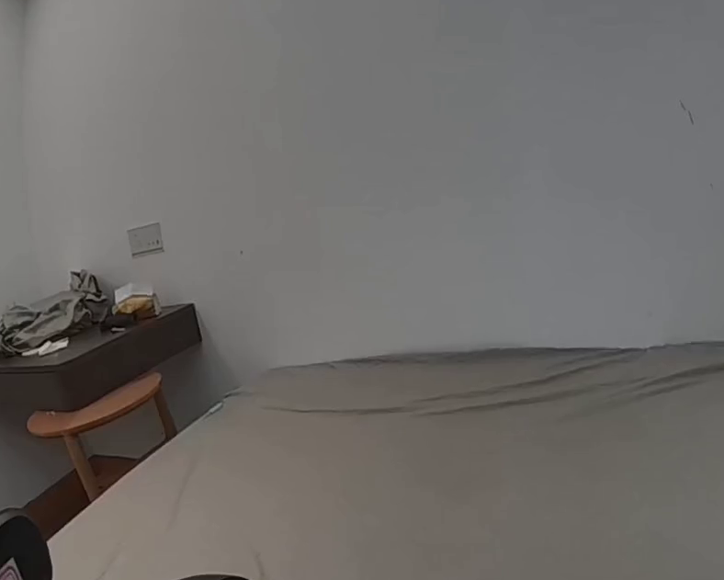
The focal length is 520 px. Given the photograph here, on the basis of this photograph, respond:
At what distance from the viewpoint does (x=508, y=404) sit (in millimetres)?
1127

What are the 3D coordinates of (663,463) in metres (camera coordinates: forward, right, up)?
(0.747, 0.498, -0.301)

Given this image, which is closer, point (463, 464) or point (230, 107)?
point (463, 464)

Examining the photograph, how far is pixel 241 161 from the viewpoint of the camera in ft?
5.44

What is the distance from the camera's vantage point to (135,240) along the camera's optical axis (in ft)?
6.29

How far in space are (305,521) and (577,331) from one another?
909 mm

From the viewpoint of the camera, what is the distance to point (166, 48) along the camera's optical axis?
1.70 m

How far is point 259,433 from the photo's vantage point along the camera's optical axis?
4.164ft

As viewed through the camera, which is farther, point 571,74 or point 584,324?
point 584,324

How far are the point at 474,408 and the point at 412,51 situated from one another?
968 millimetres

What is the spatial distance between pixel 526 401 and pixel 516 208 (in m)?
0.53

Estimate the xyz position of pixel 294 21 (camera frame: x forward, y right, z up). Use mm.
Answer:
(1494, -257, 798)

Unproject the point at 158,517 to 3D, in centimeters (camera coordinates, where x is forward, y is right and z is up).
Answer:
(96.0, -43.5, -42.2)

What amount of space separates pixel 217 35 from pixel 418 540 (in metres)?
1.59

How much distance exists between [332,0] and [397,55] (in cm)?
28.6

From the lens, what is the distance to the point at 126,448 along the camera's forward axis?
2.15 metres

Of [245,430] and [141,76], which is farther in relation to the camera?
[141,76]

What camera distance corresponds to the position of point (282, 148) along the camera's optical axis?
5.215ft

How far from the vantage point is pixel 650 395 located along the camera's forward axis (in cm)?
99.9

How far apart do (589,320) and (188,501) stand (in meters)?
1.10

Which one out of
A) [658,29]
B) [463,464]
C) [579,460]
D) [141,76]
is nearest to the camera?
[579,460]

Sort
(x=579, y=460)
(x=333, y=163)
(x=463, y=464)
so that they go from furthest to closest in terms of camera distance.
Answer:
(x=333, y=163), (x=463, y=464), (x=579, y=460)

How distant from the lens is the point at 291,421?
1.30 metres
